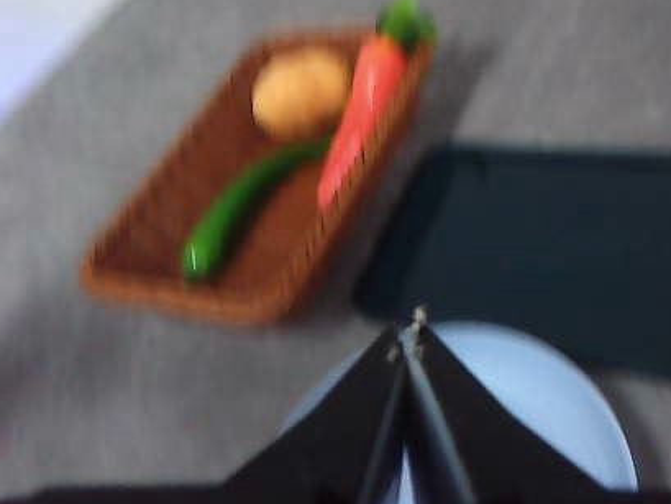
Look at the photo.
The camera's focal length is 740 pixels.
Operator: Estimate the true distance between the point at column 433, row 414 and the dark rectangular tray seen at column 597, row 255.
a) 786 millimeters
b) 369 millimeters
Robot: b
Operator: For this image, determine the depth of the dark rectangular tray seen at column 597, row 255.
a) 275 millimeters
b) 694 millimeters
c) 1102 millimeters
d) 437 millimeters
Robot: d
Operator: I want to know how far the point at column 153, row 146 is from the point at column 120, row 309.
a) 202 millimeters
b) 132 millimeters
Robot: a
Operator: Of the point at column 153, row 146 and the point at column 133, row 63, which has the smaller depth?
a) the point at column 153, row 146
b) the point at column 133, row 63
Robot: a
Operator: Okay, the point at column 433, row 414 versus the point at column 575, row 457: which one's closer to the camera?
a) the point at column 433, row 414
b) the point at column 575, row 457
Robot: a
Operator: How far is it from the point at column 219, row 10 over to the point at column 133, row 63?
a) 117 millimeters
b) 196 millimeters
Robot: a
